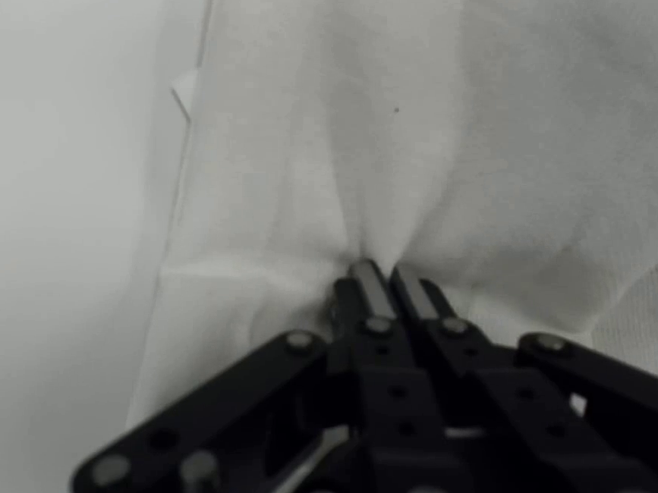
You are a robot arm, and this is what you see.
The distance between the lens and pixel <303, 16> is 14.9 centimeters.
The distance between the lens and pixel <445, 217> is 16.5 centimeters.
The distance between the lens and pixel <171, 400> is 15.7 centimeters.
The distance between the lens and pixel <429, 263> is 16.7 centimeters.
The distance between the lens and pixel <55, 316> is 15.8 centimeters.
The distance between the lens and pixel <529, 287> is 17.7 centimeters.
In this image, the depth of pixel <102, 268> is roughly 16.1 centimeters.
